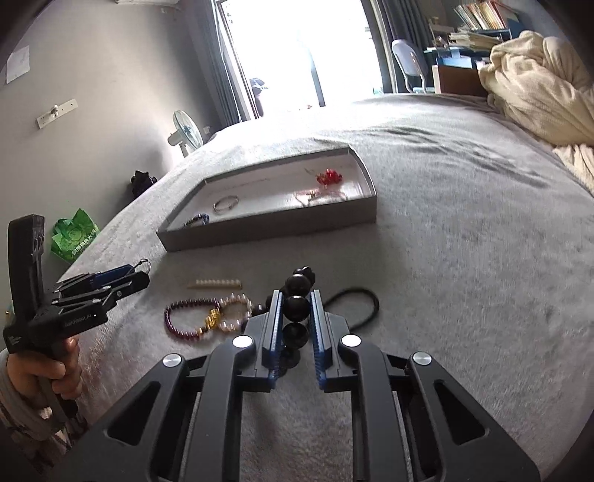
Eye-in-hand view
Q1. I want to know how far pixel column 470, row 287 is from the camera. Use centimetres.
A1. about 15.1 cm

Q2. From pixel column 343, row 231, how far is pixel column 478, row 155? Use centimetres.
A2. about 38.4 cm

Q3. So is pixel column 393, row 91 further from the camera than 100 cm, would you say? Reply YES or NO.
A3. YES

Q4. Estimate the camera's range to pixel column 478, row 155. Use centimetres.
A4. about 33.5 cm

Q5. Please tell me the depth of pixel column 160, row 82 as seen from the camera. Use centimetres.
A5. about 147.8 cm

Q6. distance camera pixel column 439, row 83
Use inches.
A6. about 30.0 in

